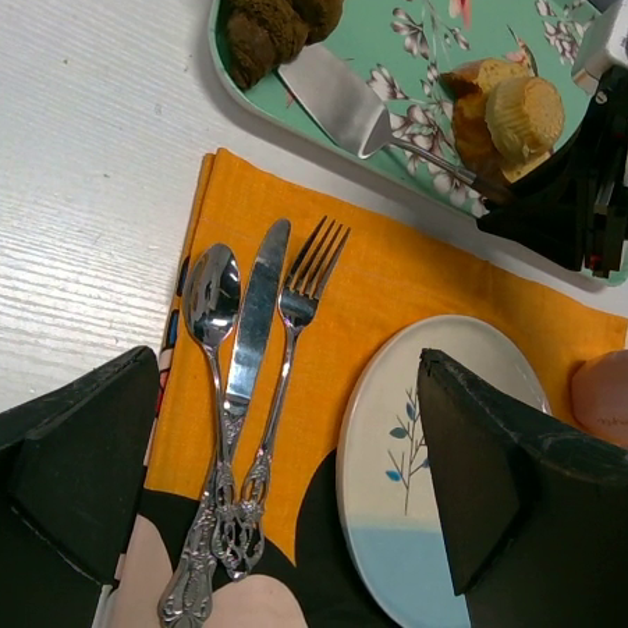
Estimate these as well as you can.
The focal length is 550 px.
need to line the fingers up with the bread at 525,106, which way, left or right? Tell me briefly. The answer is right.
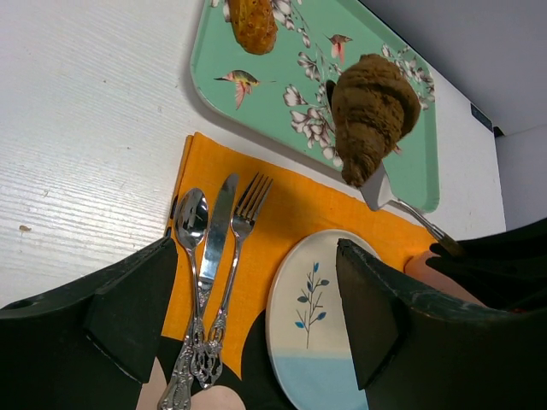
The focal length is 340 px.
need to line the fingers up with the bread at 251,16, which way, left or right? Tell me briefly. The answer is left.
